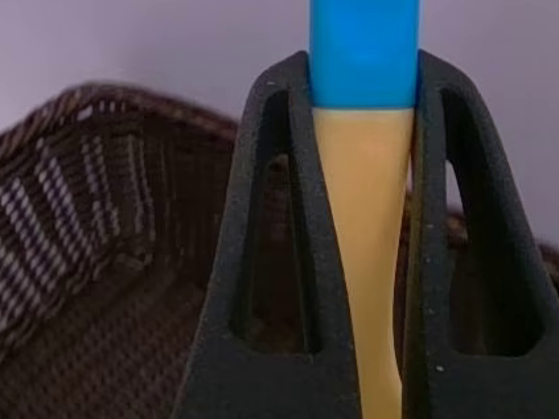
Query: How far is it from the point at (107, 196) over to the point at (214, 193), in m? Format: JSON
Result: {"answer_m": 0.070}
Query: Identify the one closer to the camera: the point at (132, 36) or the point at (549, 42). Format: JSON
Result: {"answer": "point at (549, 42)"}
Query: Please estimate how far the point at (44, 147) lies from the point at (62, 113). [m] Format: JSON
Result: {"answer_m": 0.020}
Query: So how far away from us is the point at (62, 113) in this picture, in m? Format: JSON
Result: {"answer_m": 0.438}
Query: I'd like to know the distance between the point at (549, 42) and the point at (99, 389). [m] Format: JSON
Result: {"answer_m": 0.266}
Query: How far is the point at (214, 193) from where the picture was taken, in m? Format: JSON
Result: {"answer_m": 0.434}
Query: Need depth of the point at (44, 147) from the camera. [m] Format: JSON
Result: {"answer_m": 0.436}
